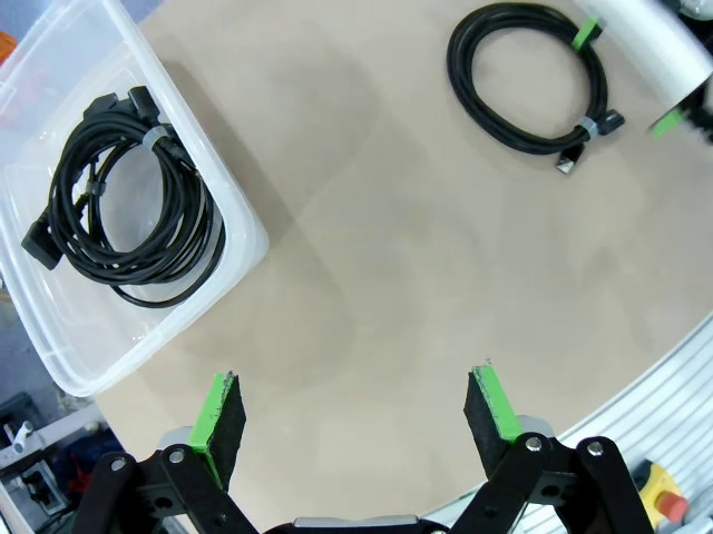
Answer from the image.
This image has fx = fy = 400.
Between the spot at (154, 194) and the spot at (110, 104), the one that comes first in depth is the spot at (110, 104).
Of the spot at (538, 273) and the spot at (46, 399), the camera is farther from the spot at (46, 399).
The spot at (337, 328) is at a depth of 33.8 centimetres.
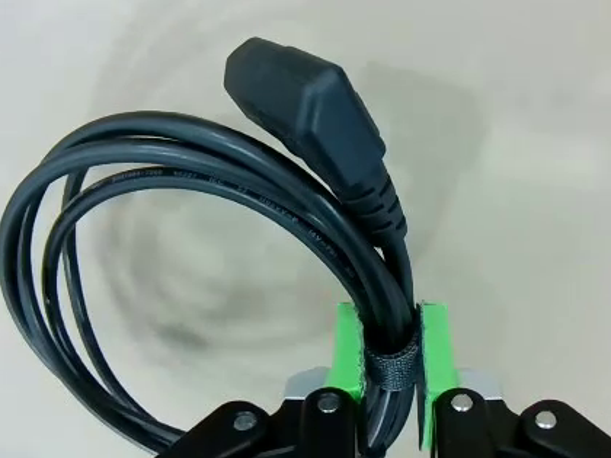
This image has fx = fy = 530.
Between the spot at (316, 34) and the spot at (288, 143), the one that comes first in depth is the spot at (288, 143).
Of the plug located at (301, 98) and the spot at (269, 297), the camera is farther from the spot at (269, 297).
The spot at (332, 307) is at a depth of 22.5 centimetres.
